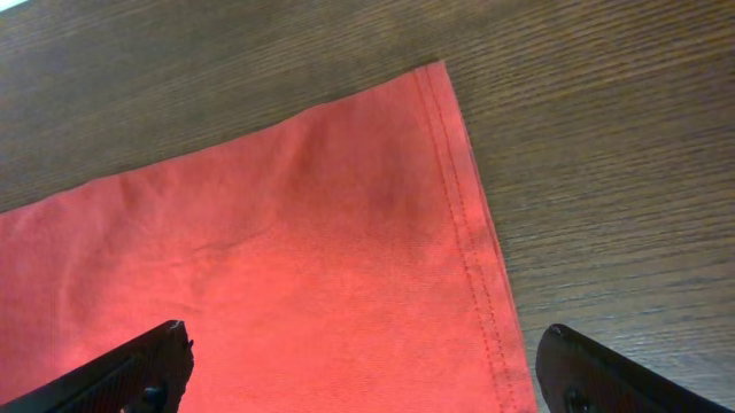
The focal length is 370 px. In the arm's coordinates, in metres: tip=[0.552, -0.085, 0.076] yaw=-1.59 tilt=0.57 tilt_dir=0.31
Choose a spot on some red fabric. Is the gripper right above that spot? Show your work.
Red fabric: pixel (300, 239)
Spot straight below the gripper: (399, 297)
Gap right in the picture ≈ -0.051 m
Gap up in the picture ≈ 0.027 m
Picture right, in the arm's axes = (cos(yaw), sin(yaw)) = (cos(-1.59), sin(-1.59)) = (-0.019, -1.000)
Picture up, in the arm's axes = (-sin(yaw), cos(yaw)) = (1.000, -0.019)
Move = gap right * picture right + gap up * picture up = -0.051 * (-0.019, -1.000) + 0.027 * (1.000, -0.019) = (0.028, 0.050) m
New position = tip + move = (0.552, -0.085) + (0.028, 0.050) = (0.580, -0.035) m
Distance to move = sqrt(0.028^2 + 0.050^2) = 0.057 m
Lined up (within 0.02 m)? 0.057 >= 0.02, so no
